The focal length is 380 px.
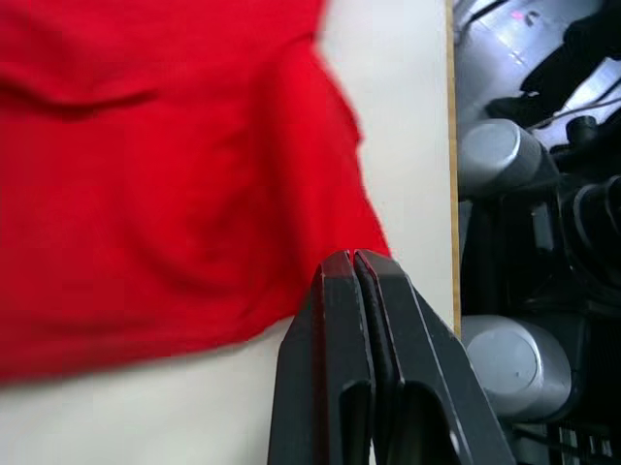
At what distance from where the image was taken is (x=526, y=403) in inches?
12.57

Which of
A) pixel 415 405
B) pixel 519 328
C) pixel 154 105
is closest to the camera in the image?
pixel 415 405

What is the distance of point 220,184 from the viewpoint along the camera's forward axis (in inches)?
6.14

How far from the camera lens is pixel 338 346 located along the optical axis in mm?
61

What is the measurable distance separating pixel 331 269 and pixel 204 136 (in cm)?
11.3

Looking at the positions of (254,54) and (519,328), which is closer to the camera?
(254,54)

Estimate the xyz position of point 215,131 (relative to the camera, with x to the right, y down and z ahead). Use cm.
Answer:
(-4.2, -4.4, 16.7)

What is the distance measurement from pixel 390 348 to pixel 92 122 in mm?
153

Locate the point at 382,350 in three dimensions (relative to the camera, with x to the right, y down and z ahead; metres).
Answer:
(0.012, 0.019, 0.061)

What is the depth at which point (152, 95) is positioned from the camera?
16.5 centimetres

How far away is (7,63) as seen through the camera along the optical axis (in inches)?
5.86

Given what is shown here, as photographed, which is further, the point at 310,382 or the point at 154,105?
the point at 154,105

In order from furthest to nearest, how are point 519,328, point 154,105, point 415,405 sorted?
point 519,328 → point 154,105 → point 415,405

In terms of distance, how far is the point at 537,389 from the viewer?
319 millimetres

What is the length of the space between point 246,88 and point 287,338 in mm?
142

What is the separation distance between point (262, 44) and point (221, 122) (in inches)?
2.02

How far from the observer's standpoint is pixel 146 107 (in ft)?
0.534

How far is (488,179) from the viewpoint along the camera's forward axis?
0.422 meters

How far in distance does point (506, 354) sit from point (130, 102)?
34.8 cm

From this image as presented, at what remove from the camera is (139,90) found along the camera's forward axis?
6.41 inches

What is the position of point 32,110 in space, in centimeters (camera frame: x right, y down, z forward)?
(-11.1, -4.8, 15.0)

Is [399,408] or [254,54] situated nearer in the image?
[399,408]
